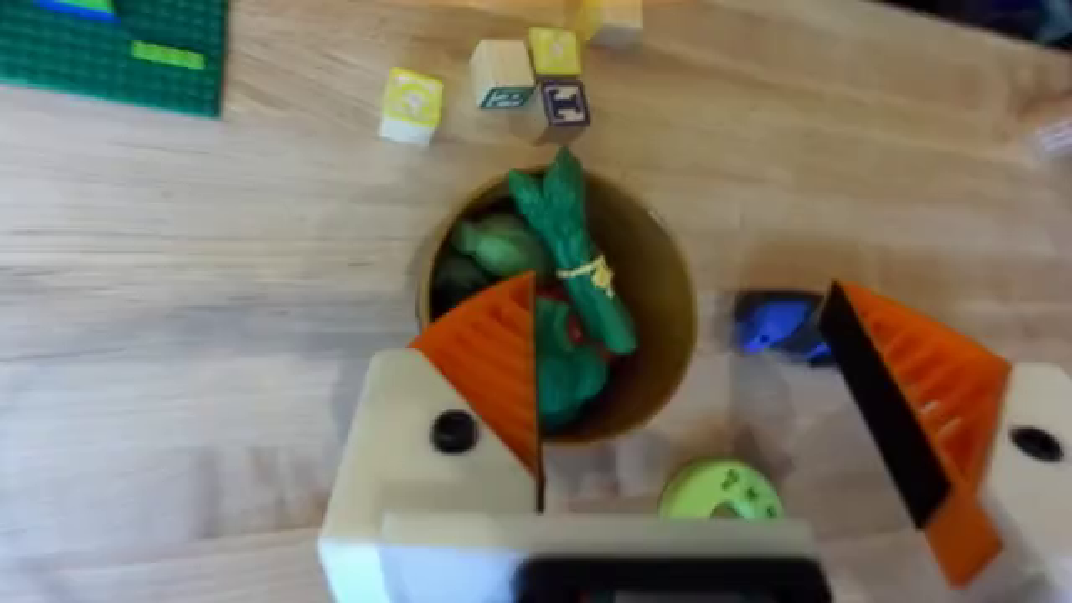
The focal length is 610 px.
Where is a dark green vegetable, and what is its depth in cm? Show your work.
Position in the image: (577, 252)
Opposite edges: (544, 174), (597, 340)
Apparent size = √((597 − 544)² + (340 − 174)²) = 174 px
Real size ≈ 9.1 cm
Distance from the camera = focal length × real size / apparent size = 610 × 9.1 / 174 = 31.9 cm
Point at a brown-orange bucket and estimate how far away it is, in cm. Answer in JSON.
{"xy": [672, 302], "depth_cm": 33.0}
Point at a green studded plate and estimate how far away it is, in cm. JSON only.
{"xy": [116, 49], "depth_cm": 34.2}
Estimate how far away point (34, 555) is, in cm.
29.2
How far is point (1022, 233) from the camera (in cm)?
59.5
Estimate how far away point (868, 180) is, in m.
0.539
